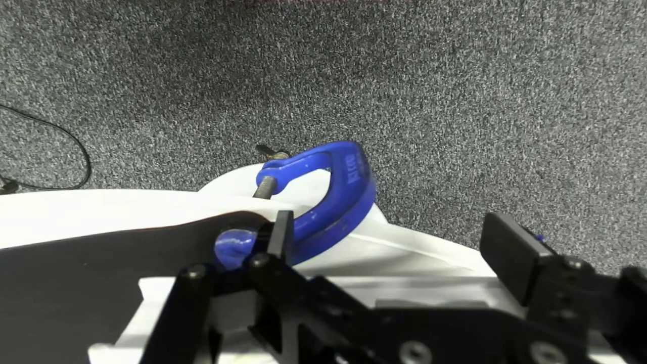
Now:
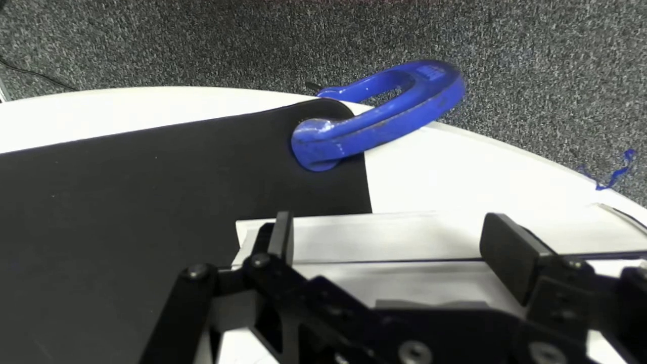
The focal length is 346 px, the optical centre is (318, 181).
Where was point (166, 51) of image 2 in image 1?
[137, 83]
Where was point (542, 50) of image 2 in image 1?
[505, 79]
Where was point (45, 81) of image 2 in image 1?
[13, 114]
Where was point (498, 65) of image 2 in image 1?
[464, 93]
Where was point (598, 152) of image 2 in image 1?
[562, 174]
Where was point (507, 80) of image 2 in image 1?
[473, 107]
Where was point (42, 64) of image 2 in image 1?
[10, 97]
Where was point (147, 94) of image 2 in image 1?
[77, 200]
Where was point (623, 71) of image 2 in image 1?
[581, 97]
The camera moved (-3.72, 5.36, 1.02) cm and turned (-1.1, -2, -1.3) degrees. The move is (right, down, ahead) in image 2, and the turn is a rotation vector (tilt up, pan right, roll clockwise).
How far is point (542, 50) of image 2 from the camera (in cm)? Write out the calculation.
Match in image 1: (505, 79)
Lens distortion: small
With the camera's turn undone = (505, 79) rotated by (1.1, 2, 1.3) degrees = (524, 74)
Shift in y = 74 - 50 = 24 px
Pixels from centre = 74 - 181 = -107 px
Depth = (focal length * move down - pixels from centre * move ahead) / shift = (346 * 5.36 - (-107) * 1.02) / 24 = (1854.56 - (-109.14)) / 24 = 1963.7 / 24 = 81.8 cm
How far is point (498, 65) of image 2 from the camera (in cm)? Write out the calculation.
Match in image 1: (464, 93)
Lens distortion: small
With the camera's turn undone = (464, 93) rotated by (1.1, 2, 1.3) degrees = (481, 88)
Shift in y = 88 - 65 = 23 px
Pixels from centre = 88 - 181 = -93 px
Depth = (focal length * move down - pixels from centre * move ahead) / shift = (346 * 5.36 - (-93) * 1.02) / 23 = (1854.56 - (-94.86)) / 23 = 1949.42 / 23 = 84.8 cm
